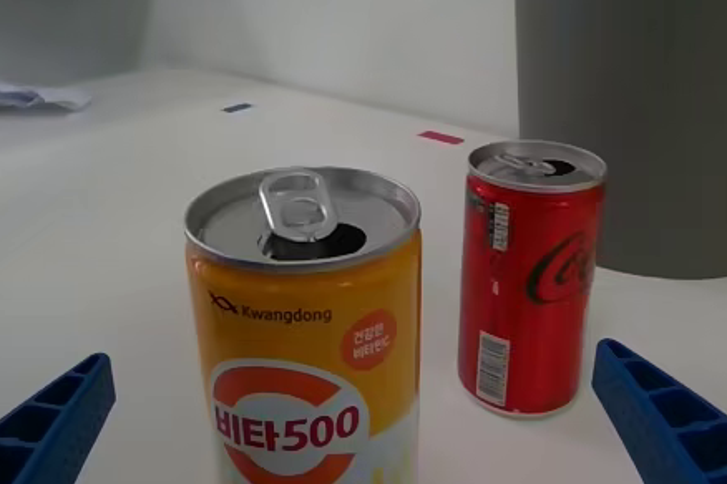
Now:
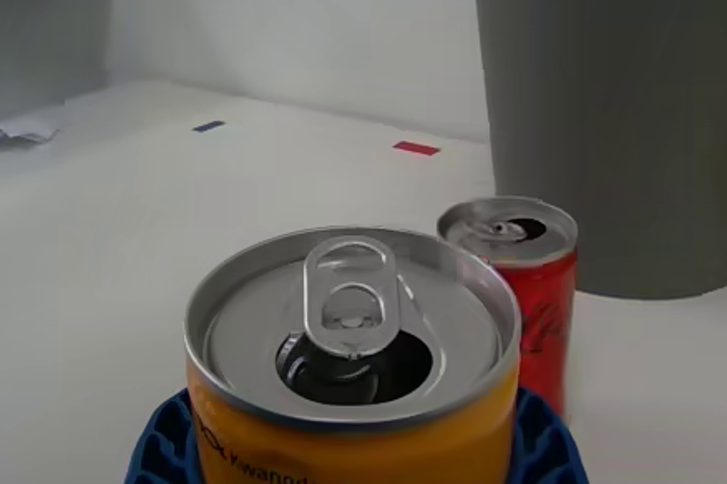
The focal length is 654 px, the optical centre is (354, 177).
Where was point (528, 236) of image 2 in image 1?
[557, 172]
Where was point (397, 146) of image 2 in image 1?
[422, 135]
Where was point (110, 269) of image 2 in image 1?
[137, 220]
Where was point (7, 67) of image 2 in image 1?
[44, 49]
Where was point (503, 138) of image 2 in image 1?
[532, 111]
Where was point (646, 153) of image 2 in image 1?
[674, 124]
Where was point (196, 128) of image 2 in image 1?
[225, 109]
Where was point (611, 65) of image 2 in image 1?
[644, 33]
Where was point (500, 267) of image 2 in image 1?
[527, 192]
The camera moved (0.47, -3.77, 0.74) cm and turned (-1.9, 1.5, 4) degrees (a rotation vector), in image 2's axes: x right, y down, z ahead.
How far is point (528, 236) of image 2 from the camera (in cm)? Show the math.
In image 1: (557, 172)
Lens distortion: small
Corrected for the turn = (557, 172) rotated by (1.9, -1.5, -4) degrees = (537, 137)
Disparity in y = 137 - 236 = -99 px
Pixels from centre = 137 - 177 = -40 px
Depth = (focal length · move down - pixels from centre · move ahead) / disparity = (654 · (-3.77) - (-40) · 0.74) / (-99) = (-2465.58 - (-29.6)) / (-99) = -2435.98 / (-99) = 24.6 cm
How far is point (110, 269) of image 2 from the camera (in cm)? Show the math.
In image 1: (137, 220)
Lens distortion: small
Corrected for the turn = (137, 220) rotated by (1.9, -1.5, -4) degrees = (121, 214)
Disparity in y = 214 - 269 = -55 px
Pixels from centre = 214 - 177 = 37 px
Depth = (focal length · move down - pixels from centre · move ahead) / disparity = (654 · (-3.77) - 37 · 0.74) / (-55) = (-2465.58 - 27.38) / (-55) = -2492.96 / (-55) = 45.3 cm
